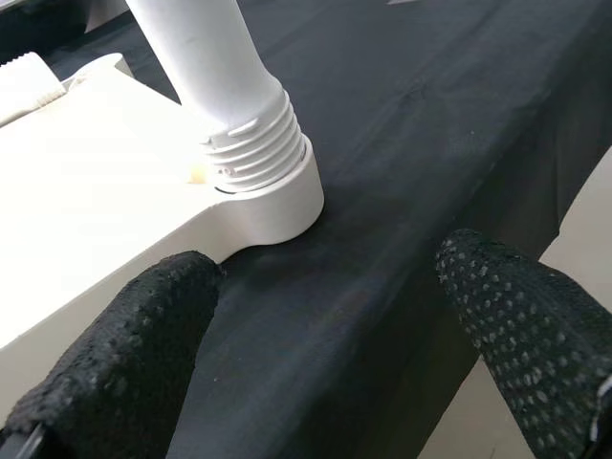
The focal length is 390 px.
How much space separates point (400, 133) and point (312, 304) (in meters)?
0.130

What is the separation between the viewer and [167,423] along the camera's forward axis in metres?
0.068

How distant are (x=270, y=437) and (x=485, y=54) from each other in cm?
28.8

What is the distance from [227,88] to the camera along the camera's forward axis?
153 mm

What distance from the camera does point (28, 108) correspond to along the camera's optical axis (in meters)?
0.325

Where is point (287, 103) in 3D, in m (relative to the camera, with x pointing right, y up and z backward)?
(-0.010, 0.055, -0.172)

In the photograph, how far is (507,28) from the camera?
301 mm

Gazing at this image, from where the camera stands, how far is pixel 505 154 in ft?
0.735

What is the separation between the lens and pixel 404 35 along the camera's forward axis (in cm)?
34.5

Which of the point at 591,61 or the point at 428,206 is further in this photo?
the point at 591,61

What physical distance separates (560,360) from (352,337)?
11.6cm

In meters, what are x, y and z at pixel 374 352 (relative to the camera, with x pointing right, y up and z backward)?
(0.029, -0.055, -0.173)

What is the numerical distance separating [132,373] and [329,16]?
0.463 m

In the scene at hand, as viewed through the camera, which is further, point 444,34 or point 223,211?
point 444,34

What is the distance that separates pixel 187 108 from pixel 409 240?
4.76 inches

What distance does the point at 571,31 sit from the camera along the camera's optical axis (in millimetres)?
275

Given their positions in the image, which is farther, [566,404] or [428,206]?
[428,206]

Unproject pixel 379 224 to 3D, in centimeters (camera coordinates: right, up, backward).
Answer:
(3.7, 0.2, -20.6)

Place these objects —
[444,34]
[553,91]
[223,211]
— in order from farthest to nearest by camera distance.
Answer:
[444,34], [553,91], [223,211]

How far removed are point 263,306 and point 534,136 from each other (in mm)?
192

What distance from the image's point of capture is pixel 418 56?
12.28 inches

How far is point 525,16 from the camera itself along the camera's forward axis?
30.6 cm

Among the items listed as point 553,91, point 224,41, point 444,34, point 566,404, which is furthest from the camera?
point 444,34
